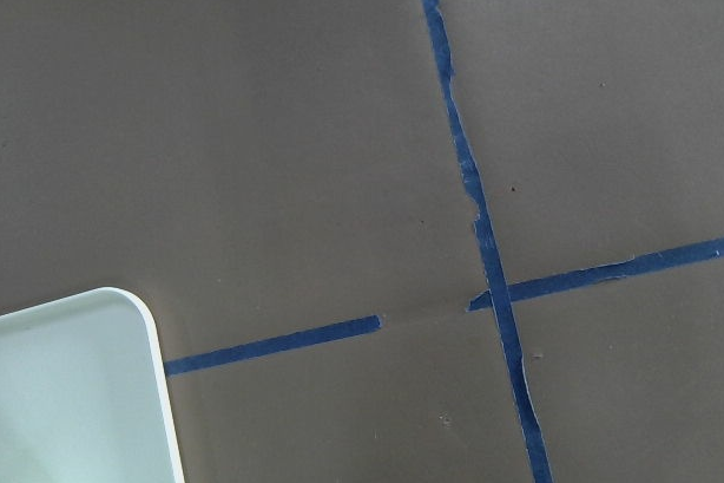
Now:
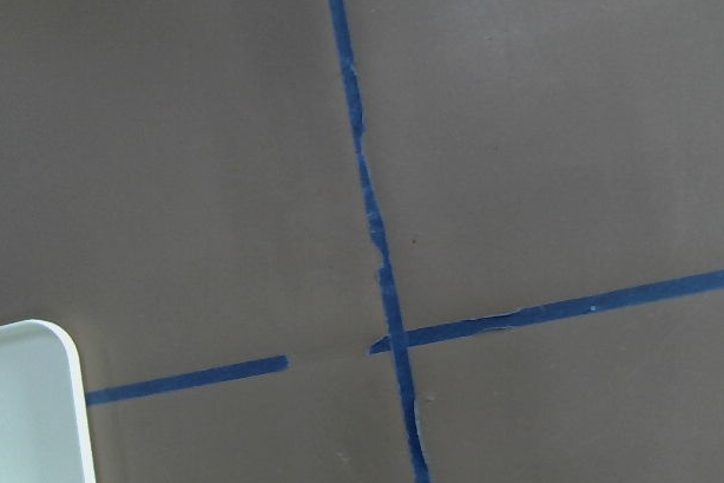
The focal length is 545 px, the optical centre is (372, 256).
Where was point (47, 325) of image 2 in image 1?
[121, 292]
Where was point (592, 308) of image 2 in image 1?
[716, 252]
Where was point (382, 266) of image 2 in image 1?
[479, 217]
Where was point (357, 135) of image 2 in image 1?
[446, 80]
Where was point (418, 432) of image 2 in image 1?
[525, 392]
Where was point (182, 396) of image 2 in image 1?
[267, 362]
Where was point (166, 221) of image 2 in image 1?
[243, 181]
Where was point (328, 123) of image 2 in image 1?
[414, 68]
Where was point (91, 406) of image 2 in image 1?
[170, 376]
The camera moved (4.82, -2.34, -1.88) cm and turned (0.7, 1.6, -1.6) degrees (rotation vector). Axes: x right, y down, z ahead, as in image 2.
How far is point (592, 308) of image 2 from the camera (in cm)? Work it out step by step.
In image 1: (716, 252)
Lens distortion: small
With the camera's turn undone = (716, 252) rotated by (-0.7, -1.6, 1.6) degrees = (695, 268)
Parallax in x = 695 - 592 = 103 px
Pixels from centre = 695 - 372 = 323 px
Depth = (focal length * move right - pixels from centre * move ahead) / parallax = (545 * 4.82 - 323 * (-1.88)) / 103 = (2626.9 - (-607.24)) / 103 = 3234.14 / 103 = 31.4 cm
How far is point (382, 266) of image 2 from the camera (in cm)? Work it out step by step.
In image 1: (479, 217)
Lens distortion: small
With the camera's turn undone = (479, 217) rotated by (-0.7, -1.6, 1.6) degrees = (464, 227)
Parallax in x = 464 - 382 = 82 px
Pixels from centre = 464 - 372 = 92 px
Depth = (focal length * move right - pixels from centre * move ahead) / parallax = (545 * 4.82 - 92 * (-1.88)) / 82 = (2626.9 - (-172.96)) / 82 = 2799.86 / 82 = 34.1 cm
